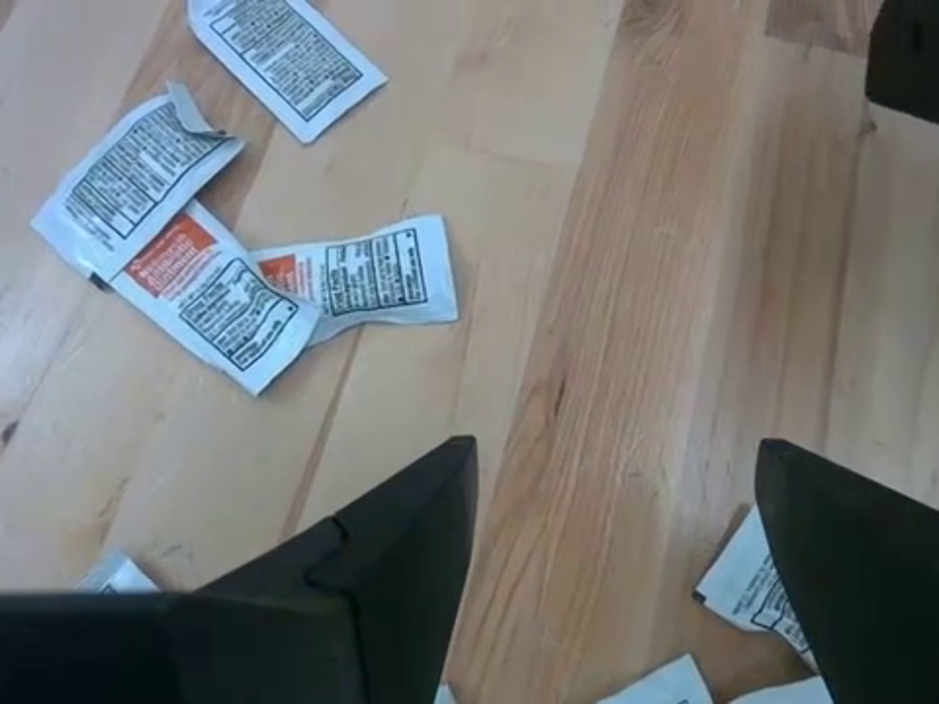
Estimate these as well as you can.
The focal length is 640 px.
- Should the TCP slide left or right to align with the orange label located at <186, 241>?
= left
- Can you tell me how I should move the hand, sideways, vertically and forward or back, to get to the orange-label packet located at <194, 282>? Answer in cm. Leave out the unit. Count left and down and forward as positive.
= (10.4, -1.5, 6.2)
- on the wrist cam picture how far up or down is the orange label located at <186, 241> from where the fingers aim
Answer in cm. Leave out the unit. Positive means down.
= -2.5
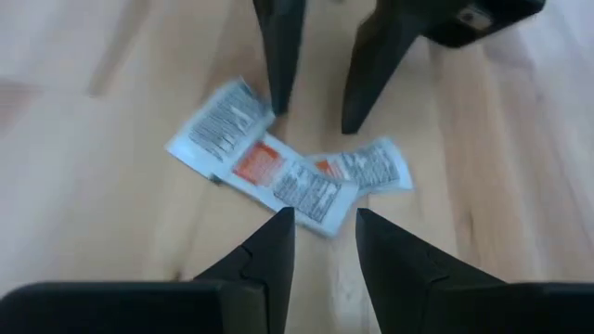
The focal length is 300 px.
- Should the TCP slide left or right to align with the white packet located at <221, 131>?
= left
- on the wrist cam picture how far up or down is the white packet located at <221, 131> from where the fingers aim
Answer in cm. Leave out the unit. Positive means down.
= -2.2
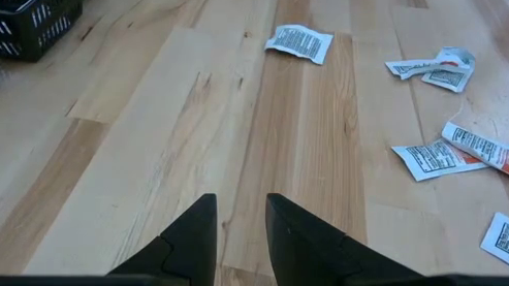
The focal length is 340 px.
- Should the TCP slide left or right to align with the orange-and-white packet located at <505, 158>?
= right
